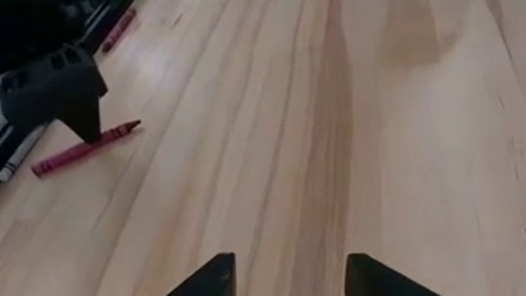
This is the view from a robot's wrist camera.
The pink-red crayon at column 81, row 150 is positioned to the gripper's left.
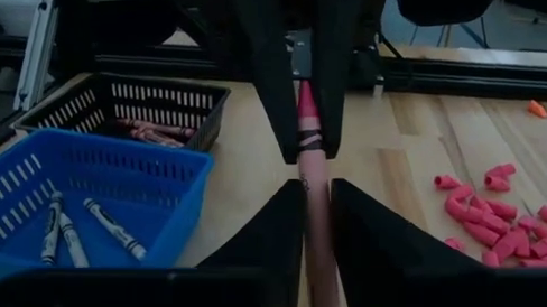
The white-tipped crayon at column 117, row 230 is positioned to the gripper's left.
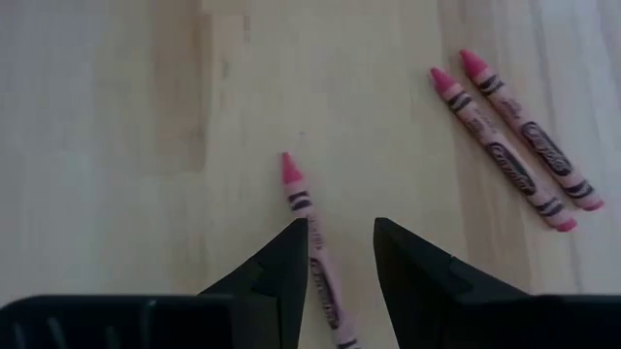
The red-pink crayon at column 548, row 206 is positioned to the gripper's right.
